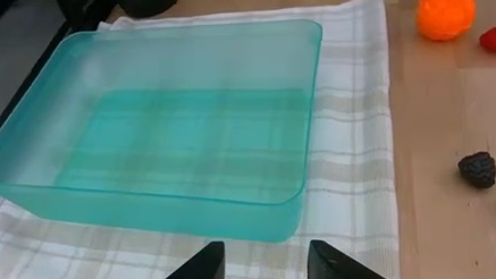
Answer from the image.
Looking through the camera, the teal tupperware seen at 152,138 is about 357 millimetres away.
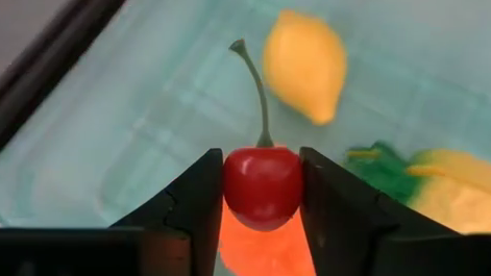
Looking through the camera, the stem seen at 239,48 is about 212 millimetres away.
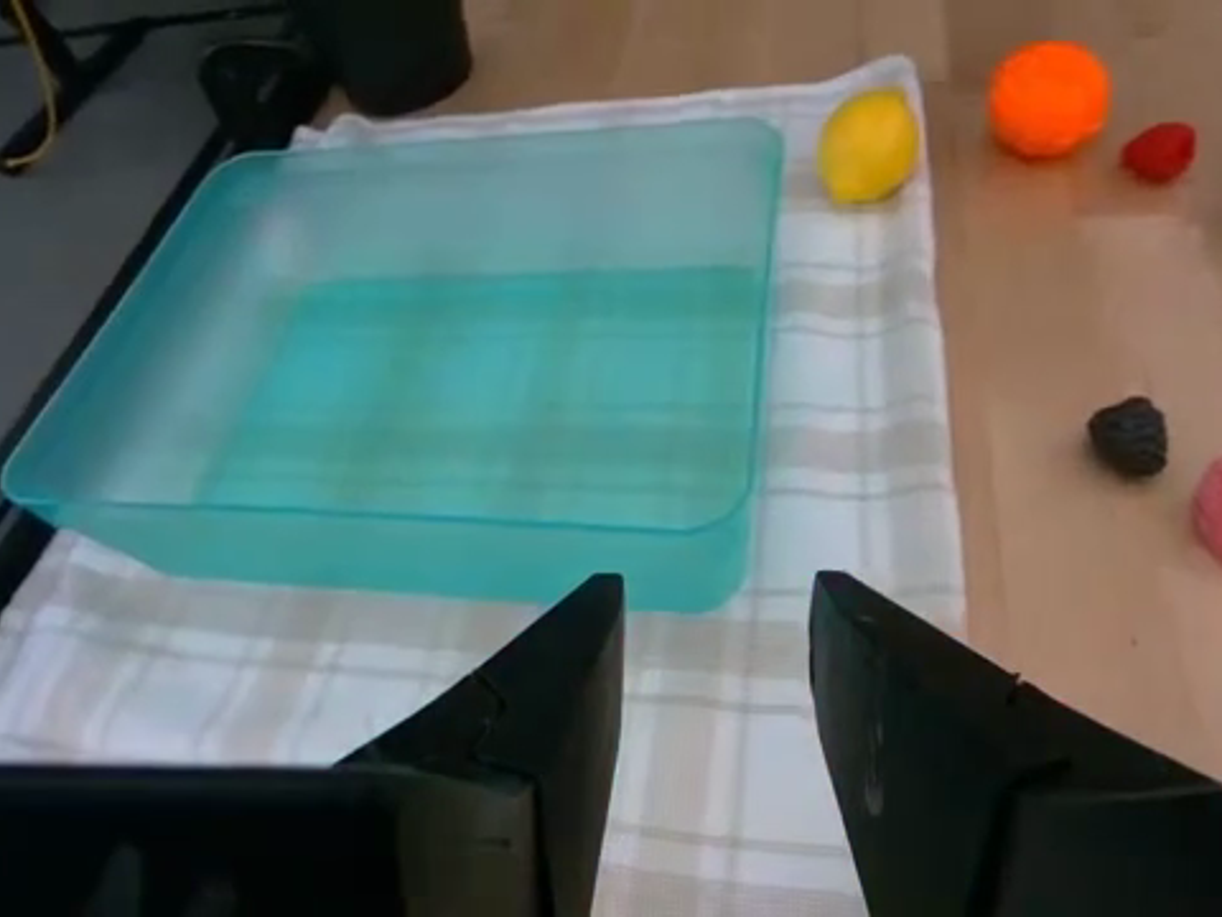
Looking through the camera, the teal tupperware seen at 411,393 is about 357 millimetres away.
